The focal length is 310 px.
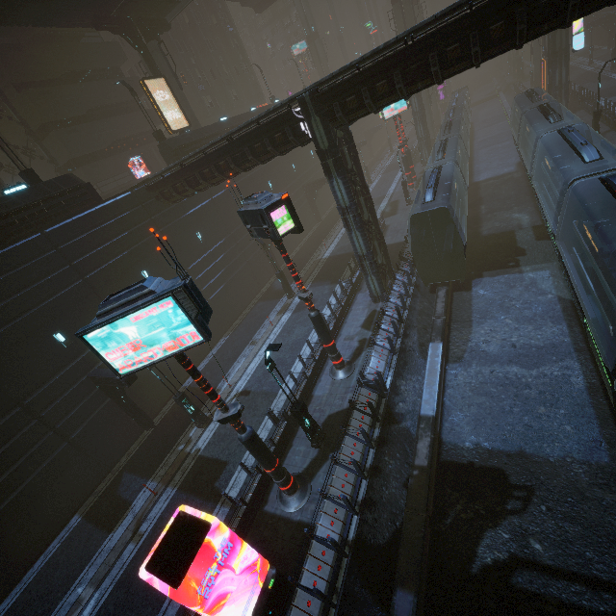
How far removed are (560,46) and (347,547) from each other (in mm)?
47725

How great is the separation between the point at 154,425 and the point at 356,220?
17.1 meters

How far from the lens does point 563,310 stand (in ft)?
49.1

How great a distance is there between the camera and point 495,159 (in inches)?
1395

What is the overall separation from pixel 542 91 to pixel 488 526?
57.6 metres

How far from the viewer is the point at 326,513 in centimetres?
1016

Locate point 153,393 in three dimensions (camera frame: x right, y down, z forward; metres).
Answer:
(-9.97, 5.50, 19.88)

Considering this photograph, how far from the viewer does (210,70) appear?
1628 inches

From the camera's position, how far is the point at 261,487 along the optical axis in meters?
12.2

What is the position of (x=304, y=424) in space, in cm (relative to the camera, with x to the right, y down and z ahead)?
(-13, 466, 1227)

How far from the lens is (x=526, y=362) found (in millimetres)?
13570

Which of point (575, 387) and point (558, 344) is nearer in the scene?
point (575, 387)

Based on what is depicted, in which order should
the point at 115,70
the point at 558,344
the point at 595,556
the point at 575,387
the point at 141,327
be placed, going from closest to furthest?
the point at 141,327 < the point at 595,556 < the point at 575,387 < the point at 558,344 < the point at 115,70

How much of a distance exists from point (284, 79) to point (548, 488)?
9164 cm

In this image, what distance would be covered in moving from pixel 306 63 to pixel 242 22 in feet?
57.9

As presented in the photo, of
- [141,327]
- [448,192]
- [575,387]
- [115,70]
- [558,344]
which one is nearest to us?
[141,327]

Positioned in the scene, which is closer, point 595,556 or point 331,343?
point 595,556

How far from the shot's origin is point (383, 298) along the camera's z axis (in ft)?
63.8

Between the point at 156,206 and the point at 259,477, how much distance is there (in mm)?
18352

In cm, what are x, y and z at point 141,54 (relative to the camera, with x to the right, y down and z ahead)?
(-1377, -2104, 2555)

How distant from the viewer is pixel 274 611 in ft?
28.5

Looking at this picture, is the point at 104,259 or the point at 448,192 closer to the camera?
the point at 104,259

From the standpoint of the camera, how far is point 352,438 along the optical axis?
39.6 ft
